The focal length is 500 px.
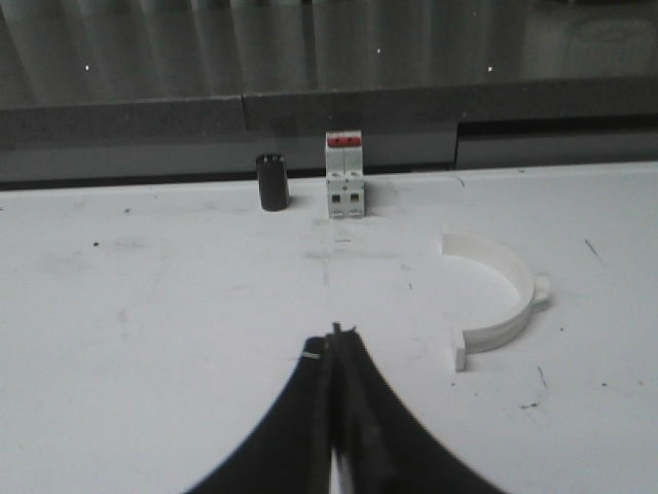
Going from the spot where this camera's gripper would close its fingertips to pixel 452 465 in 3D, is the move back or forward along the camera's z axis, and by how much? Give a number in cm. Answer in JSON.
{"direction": "back", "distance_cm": 5.0}

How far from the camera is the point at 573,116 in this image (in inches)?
21.00

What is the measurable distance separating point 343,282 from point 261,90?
0.25 meters

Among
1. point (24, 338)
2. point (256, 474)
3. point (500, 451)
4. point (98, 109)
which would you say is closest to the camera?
point (256, 474)

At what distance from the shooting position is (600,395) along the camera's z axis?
0.30 meters

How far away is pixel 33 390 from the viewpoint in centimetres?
33.1

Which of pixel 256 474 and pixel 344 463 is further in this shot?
pixel 344 463

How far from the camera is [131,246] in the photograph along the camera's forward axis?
475 mm

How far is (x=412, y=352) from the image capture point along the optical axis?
0.34 metres

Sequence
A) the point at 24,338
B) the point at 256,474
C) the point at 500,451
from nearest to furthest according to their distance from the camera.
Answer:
the point at 256,474, the point at 500,451, the point at 24,338

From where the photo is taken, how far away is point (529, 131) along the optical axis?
556 millimetres

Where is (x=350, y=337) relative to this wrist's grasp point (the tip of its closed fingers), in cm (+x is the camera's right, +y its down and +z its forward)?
(0.2, -1.0, -0.8)

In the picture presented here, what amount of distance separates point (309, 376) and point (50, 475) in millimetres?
259

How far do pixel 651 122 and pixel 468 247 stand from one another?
28.6cm

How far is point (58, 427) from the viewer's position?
0.999 ft

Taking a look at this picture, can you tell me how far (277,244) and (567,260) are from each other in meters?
0.25

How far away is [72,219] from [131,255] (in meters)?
0.11

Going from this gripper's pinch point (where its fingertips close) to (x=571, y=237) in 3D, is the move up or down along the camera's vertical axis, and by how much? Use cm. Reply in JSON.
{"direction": "up", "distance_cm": 3.0}

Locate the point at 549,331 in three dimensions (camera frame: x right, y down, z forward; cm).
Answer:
(15.3, 6.6, 34.9)

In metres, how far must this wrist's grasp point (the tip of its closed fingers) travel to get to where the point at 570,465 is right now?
0.21

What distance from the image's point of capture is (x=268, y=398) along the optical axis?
315 millimetres

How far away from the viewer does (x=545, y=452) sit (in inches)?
10.79

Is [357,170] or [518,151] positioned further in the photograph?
[518,151]

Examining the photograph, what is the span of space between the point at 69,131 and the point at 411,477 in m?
0.58

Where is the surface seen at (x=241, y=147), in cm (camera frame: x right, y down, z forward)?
(-9.4, -9.7, 56.4)

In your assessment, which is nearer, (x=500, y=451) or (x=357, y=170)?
(x=500, y=451)

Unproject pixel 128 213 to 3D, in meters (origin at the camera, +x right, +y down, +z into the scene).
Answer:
(-0.206, -0.022, 0.530)
